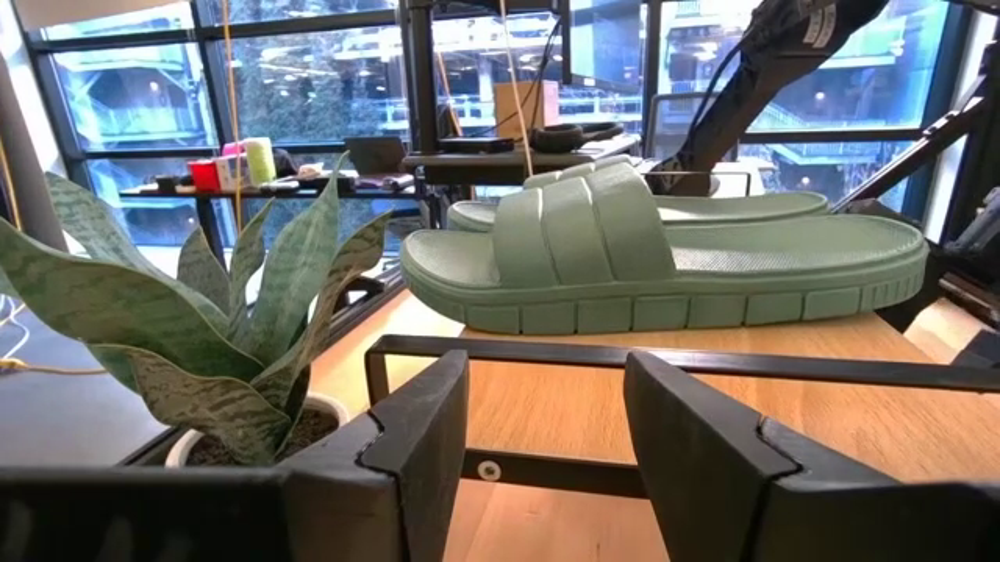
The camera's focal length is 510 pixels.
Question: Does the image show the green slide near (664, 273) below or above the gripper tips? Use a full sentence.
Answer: The green slide near (664, 273) appears above the gripper tips in the image.

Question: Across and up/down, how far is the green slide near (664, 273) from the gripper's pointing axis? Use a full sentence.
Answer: The in-plane displacement from the gripper axis to the green slide near (664, 273) amounts to 65 mm right and 21 mm down.

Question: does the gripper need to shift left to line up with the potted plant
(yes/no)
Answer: Yes.

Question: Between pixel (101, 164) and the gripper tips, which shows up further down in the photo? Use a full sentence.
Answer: In the photo, the gripper tips appear further down.

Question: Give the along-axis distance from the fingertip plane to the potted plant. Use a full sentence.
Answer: Along the gripper's pointing direction, the potted plant lies ahead of the fingertips by 114 mm.

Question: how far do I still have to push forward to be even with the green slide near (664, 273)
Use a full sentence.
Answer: Moving straight along its axis, the tool tip reaches the level of the green slide near (664, 273) after 132 mm.

